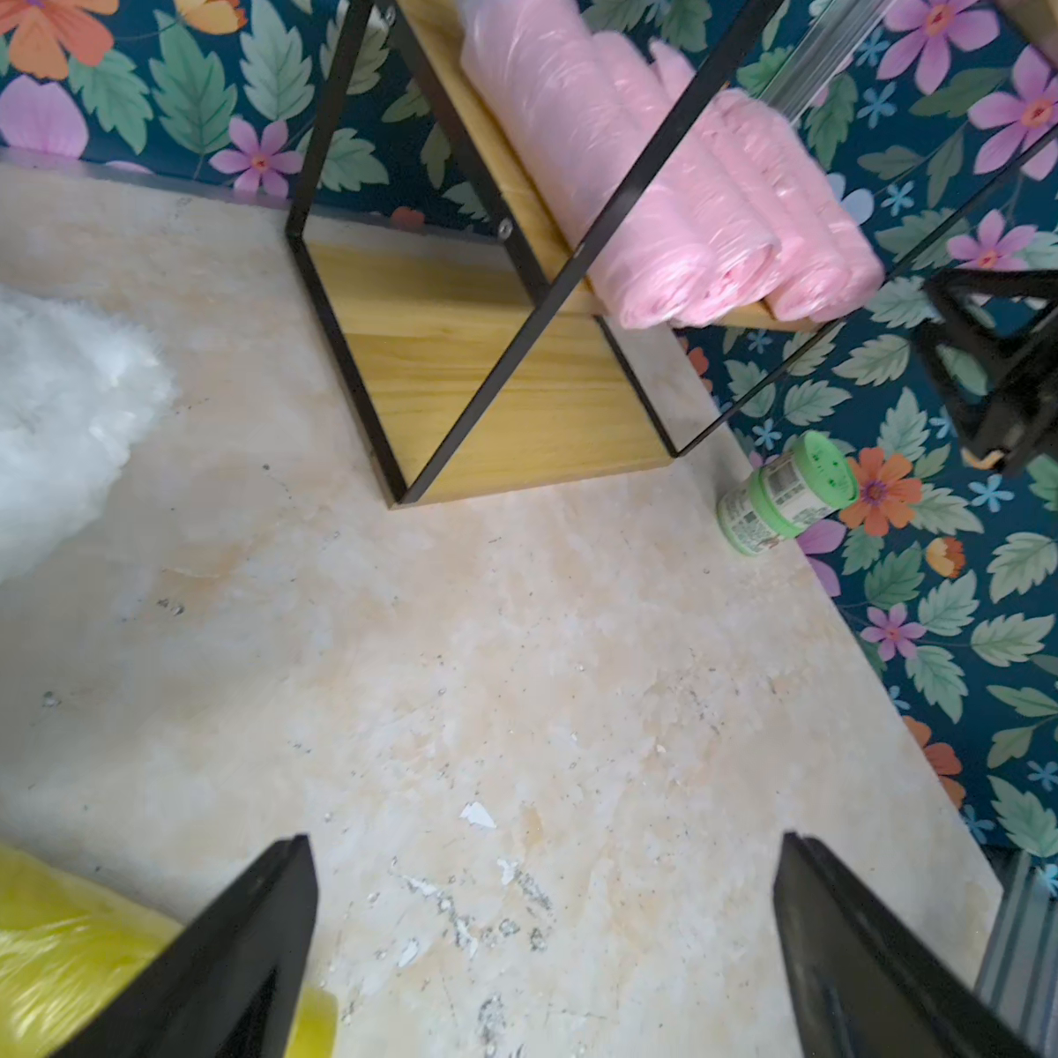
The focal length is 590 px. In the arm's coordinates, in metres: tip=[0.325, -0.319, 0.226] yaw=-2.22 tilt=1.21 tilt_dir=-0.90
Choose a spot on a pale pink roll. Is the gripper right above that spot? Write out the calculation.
Pale pink roll: pixel (529, 53)
Where the gripper would land: (269, 964)
Gap right in the image ≈ -0.023 m, ignoring height (the point only appears right of the landing spot because of the viewpoint)
Gap up in the image ≈ 0.284 m
Image right, in the arm's axes = (cos(yaw), sin(yaw)) = (cos(-2.22), sin(-2.22)) = (-0.605, -0.797)
Image up, in the arm's axes = (-sin(yaw), cos(yaw)) = (0.797, -0.605)
Move = gap right * image right + gap up * image up = -0.023 * (-0.605, -0.797) + 0.284 * (0.797, -0.605) = (0.240, -0.153) m
Goal = tip + move = (0.325, -0.319) + (0.240, -0.153) = (0.565, -0.472) m
Distance to move = sqrt(0.240^2 + (-0.153)^2) = 0.285 m
Lined up (within 0.02 m)? 0.285 >= 0.02, so no
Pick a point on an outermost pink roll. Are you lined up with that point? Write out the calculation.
Outermost pink roll: pixel (811, 266)
Where the gripper would land: (269, 964)
Gap right in the image ≈ 0.166 m
Gap up in the image ≈ 0.308 m
Image right, in the arm's axes = (cos(yaw), sin(yaw)) = (cos(-2.22), sin(-2.22)) = (-0.605, -0.797)
Image up, in the arm's axes = (-sin(yaw), cos(yaw)) = (0.797, -0.605)
Move = gap right * image right + gap up * image up = 0.166 * (-0.605, -0.797) + 0.308 * (0.797, -0.605) = (0.145, -0.319) m
Goal = tip + move = (0.325, -0.319) + (0.145, -0.319) = (0.470, -0.638) m
Distance to move = sqrt(0.145^2 + (-0.319)^2) = 0.350 m
Lined up (within 0.02 m)? 0.350 >= 0.02, so no
